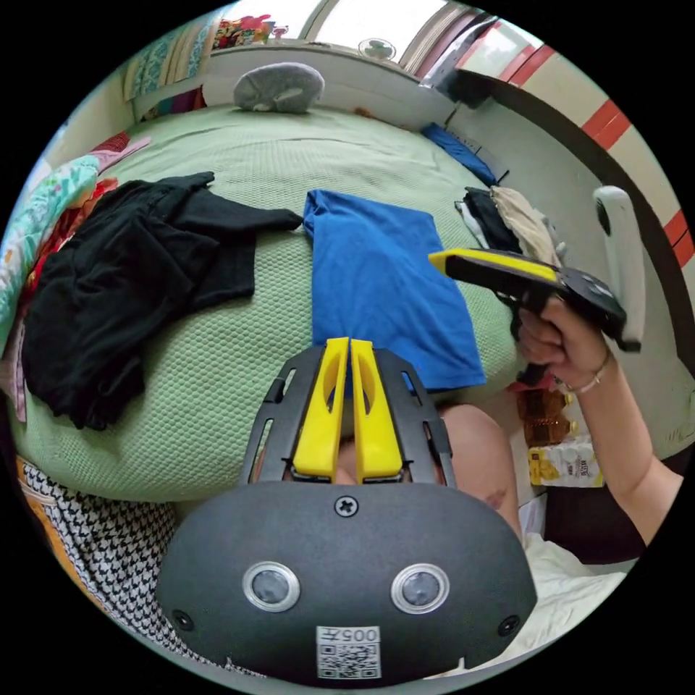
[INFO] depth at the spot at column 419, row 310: 0.314 meters.
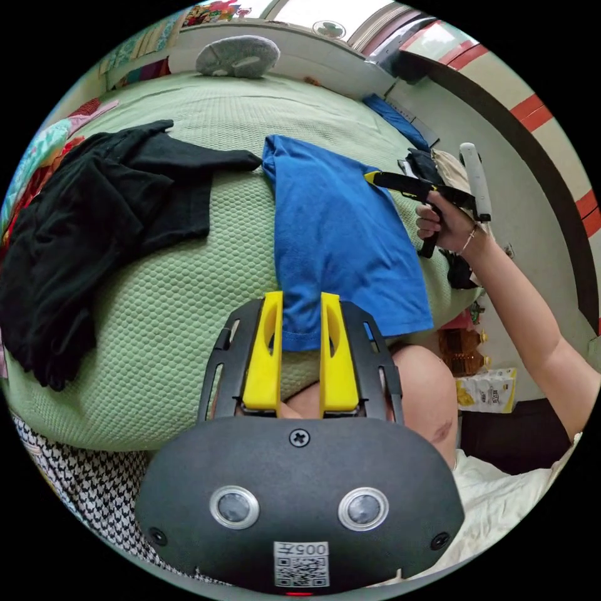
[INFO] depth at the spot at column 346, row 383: 0.071 meters.
